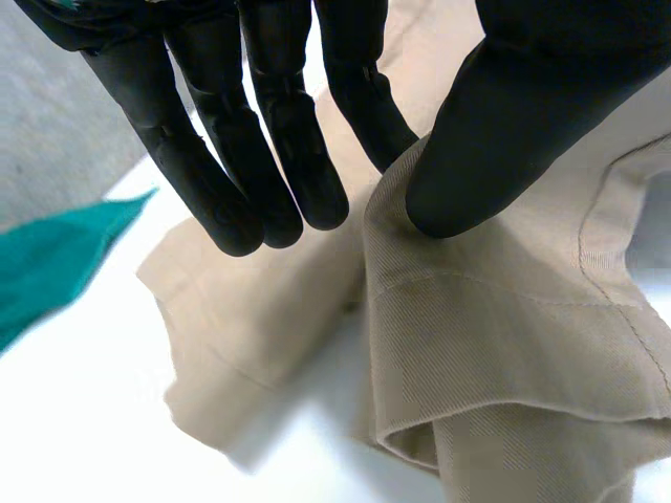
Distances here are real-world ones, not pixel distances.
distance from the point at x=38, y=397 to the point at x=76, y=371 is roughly 41 mm
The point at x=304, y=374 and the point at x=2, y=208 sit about 573 mm from each other.
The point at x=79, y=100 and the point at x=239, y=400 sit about 557 mm from each other.
